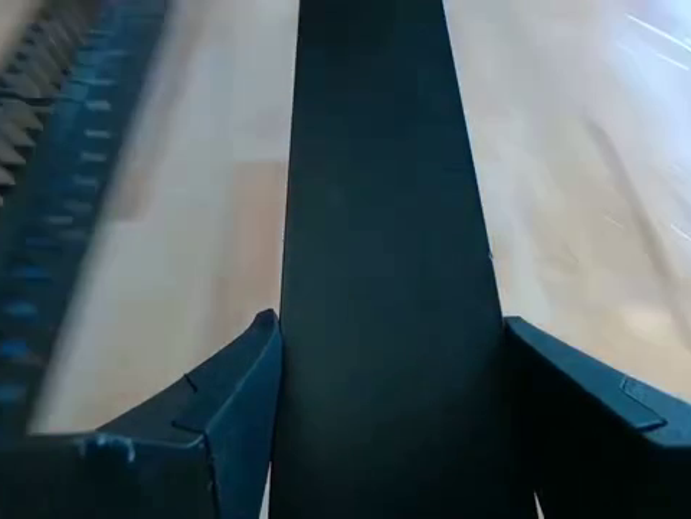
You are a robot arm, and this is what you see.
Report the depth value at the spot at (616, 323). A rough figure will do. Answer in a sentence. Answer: The distance between the camera and the spot at (616, 323) comes out to 0.16 meters.
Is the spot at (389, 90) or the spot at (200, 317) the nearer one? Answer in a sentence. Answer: Between the spot at (389, 90) and the spot at (200, 317), the one more in the foreground is the spot at (389, 90).
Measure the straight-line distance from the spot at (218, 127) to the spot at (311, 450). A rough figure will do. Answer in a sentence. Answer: The actual distance between the spot at (218, 127) and the spot at (311, 450) is close to 0.21 meters.
